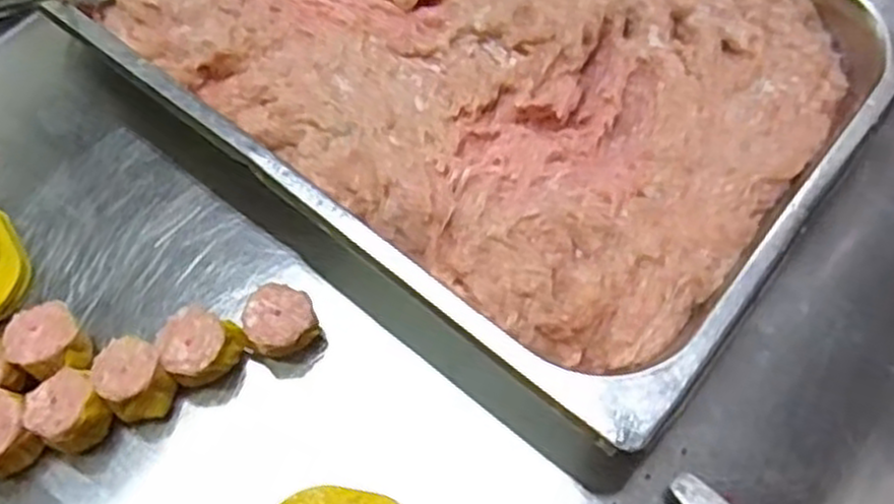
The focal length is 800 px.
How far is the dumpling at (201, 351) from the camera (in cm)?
43.0
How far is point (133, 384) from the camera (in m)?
0.405
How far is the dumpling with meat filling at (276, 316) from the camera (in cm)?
43.4
